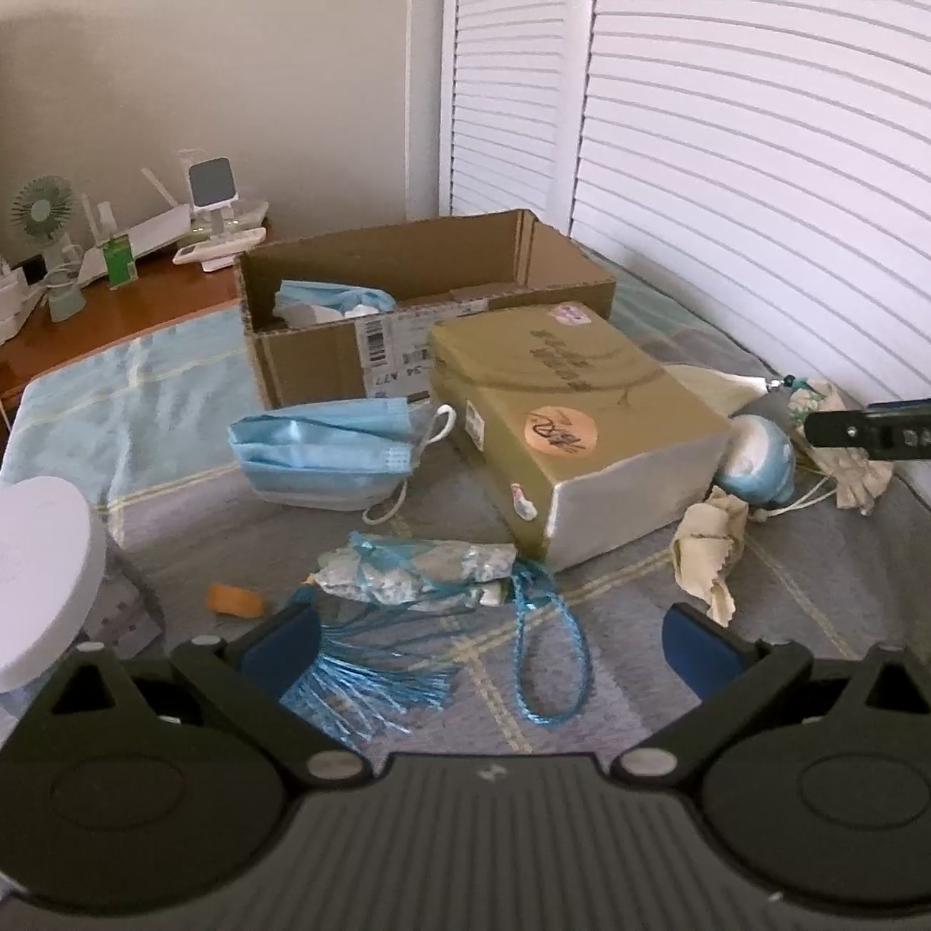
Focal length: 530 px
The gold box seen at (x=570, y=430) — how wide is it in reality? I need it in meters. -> ~0.101 meters.
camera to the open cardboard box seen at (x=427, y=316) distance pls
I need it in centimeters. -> ~27.2 centimeters.
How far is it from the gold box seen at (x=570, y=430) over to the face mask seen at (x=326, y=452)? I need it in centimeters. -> ~10.2 centimeters.
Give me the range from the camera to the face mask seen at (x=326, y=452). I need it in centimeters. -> ~22.0 centimeters.
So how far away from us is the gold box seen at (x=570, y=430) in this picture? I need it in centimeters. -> ~20.9 centimeters.
